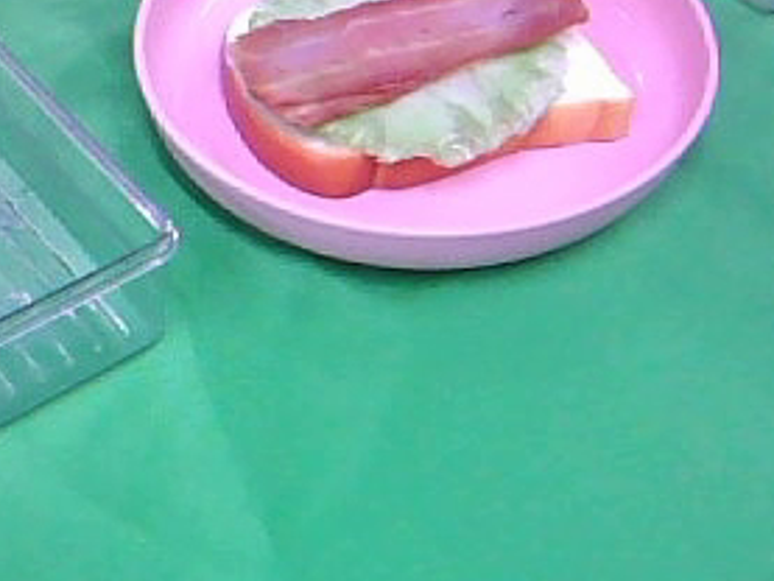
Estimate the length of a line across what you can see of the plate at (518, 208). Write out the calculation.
Actual size ≈ 20.8 cm
Edges: (135, 65), (716, 65)
Size in pixels = 716 - 135 = 581 px
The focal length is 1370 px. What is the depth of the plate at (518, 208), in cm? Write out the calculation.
Depth = focal length × actual size / size in pixels = 1370 × 20.8 / 581 = 49.0 cm
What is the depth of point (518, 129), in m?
0.489
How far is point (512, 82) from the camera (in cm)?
49.2
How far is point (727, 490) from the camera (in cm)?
42.4
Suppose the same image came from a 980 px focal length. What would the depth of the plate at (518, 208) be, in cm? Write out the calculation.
Depth = focal length × actual size / size in pixels = 980 × 20.8 / 581 = 35.1 cm
